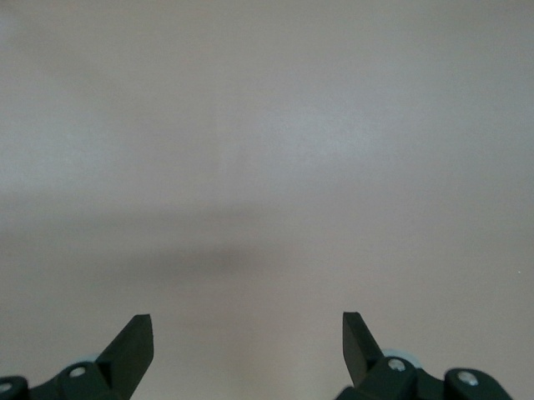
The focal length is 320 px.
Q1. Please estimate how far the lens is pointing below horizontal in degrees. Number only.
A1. 83

